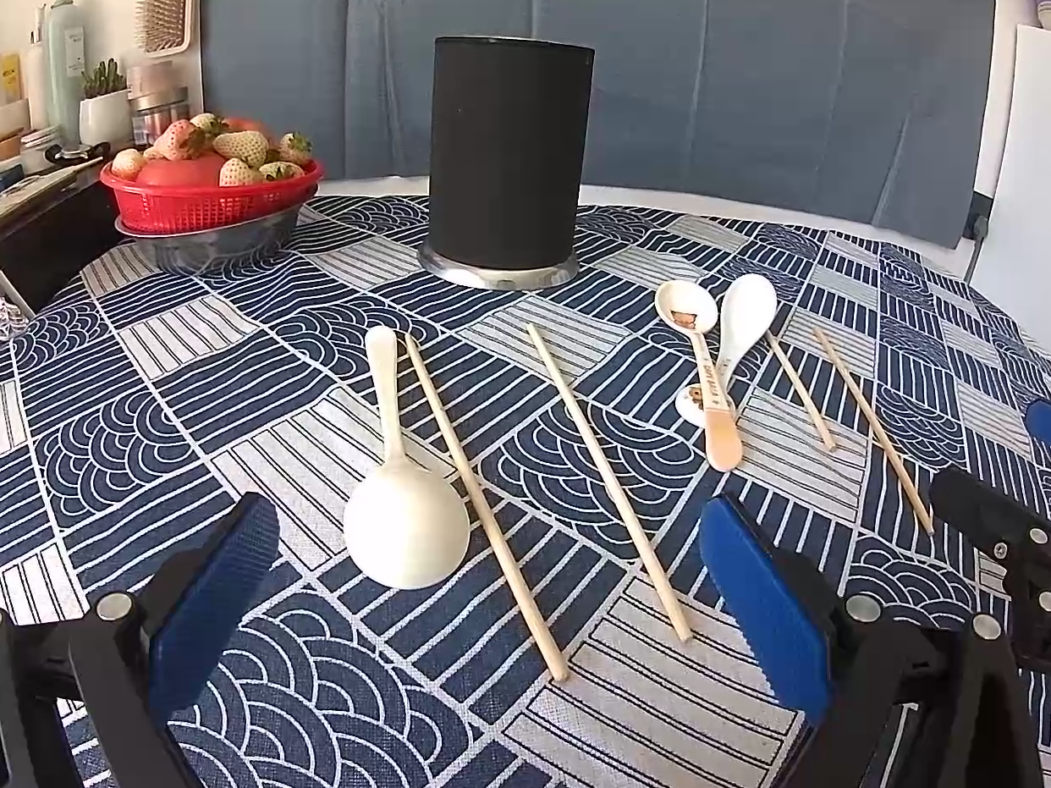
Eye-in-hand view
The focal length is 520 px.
Were the grey cloth at [781, 4] exchanged with an item placed at the very middle of the picture, in which direction, right or left, would the item be carried? Right
In a per-half count of items, which half's total, left or right, does the grey cloth at [781, 4] add to? Right
